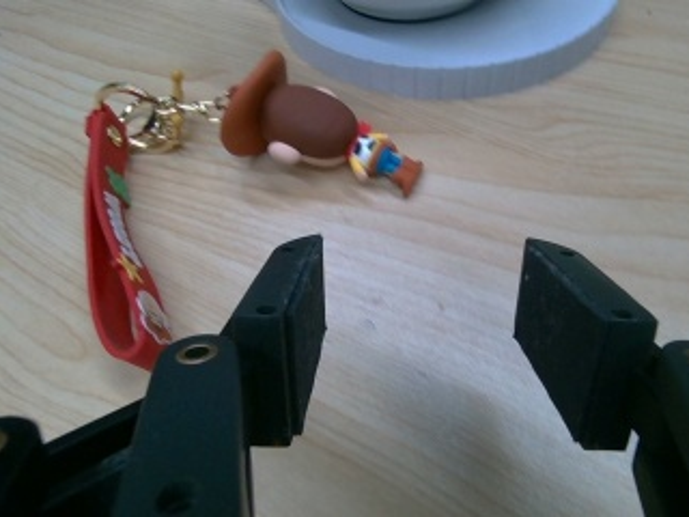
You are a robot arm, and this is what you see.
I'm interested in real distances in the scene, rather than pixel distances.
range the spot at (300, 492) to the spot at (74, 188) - 14.6 cm
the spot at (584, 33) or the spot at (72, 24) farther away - the spot at (72, 24)
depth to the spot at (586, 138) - 17.3 cm
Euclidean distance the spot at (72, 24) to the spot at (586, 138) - 26.6 cm
